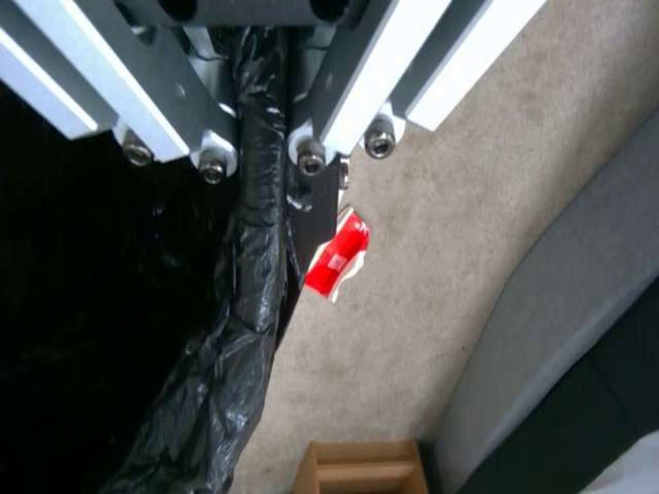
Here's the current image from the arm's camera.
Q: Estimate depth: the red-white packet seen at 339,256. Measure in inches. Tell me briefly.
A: About 25.0 inches.
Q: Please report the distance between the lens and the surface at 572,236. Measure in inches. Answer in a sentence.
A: It's roughly 25.6 inches from the lens.
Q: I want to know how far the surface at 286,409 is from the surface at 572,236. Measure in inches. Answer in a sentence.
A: It's about 30.6 inches.
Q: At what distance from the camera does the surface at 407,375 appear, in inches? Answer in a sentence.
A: The camera is 37.8 inches from the surface at 407,375.
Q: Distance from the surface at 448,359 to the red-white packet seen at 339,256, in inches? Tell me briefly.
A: Around 19.6 inches, point to point.
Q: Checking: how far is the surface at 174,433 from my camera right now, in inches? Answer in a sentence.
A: The depth is 4.5 inches.
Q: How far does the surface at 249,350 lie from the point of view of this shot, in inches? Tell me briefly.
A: Estimated at 4.4 inches.
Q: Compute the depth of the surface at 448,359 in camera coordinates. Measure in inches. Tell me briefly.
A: Looks like 37.1 inches.
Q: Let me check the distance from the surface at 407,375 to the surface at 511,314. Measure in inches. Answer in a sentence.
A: That's roughly 12.7 inches.
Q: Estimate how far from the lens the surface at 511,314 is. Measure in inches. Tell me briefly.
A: Approximately 29.9 inches.
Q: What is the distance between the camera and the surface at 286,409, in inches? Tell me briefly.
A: Maybe 38.2 inches.
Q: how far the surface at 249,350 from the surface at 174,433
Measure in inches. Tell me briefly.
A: Straight line: 1.4 inches.
